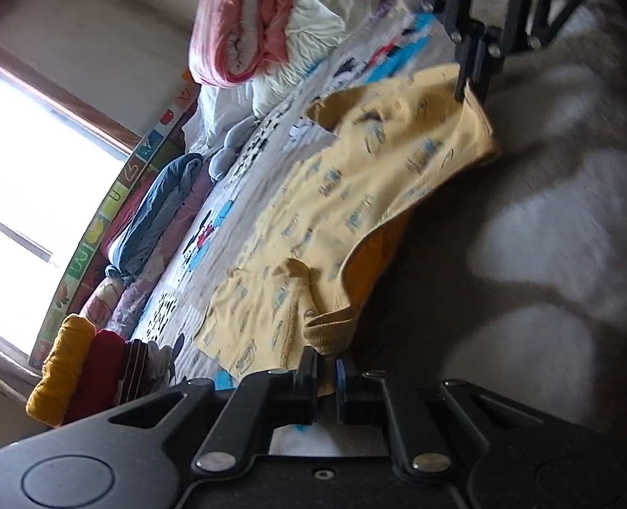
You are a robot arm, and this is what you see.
What is the distance between the camera and the spot at pixel [231, 110]? Answer: 131.4 cm
I want to know how far the spot at pixel [612, 399] is from the camera. Answer: 8.5 cm
What's the camera's distance to the spot at pixel [244, 166]? Answer: 90.0 cm
Tell which is farther away: the spot at pixel [625, 157] or the spot at pixel [111, 122]. Answer: the spot at pixel [111, 122]
Work out how far the spot at pixel [84, 281] is from the camera's viewpoint. Answer: 148.3 cm
please estimate depth for the spot at pixel [425, 457] Answer: 5.8 cm
